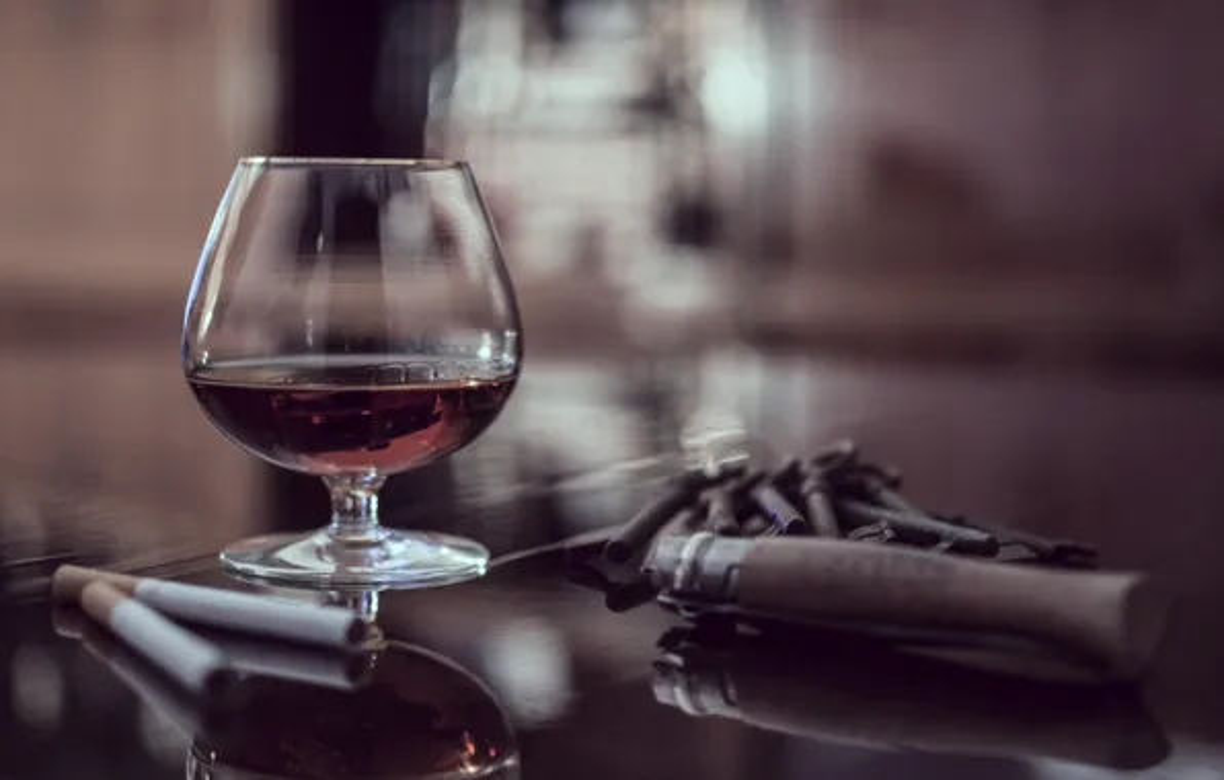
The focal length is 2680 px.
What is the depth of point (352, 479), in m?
0.762
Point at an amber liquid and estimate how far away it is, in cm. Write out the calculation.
Location: (348, 413)
Edges: (196, 397), (495, 417)
Apparent size = sqrt((495 - 196)**2 + (417 - 397)**2) = 300 px
Actual size ~ 8.4 cm
Depth = focal length * actual size / apparent size = 2680 * 8.4 / 300 = 75.0 cm
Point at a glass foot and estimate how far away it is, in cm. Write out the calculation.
Location: (358, 559)
Edges: (222, 561), (487, 559)
Apparent size = sqrt((487 - 222)**2 + (561 - 559)**2) = 265 px
Actual size ~ 7.2 cm
Depth = focal length * actual size / apparent size = 2680 * 7.2 / 265 = 72.8 cm
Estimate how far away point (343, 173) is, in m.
0.749
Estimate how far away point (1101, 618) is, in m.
0.611
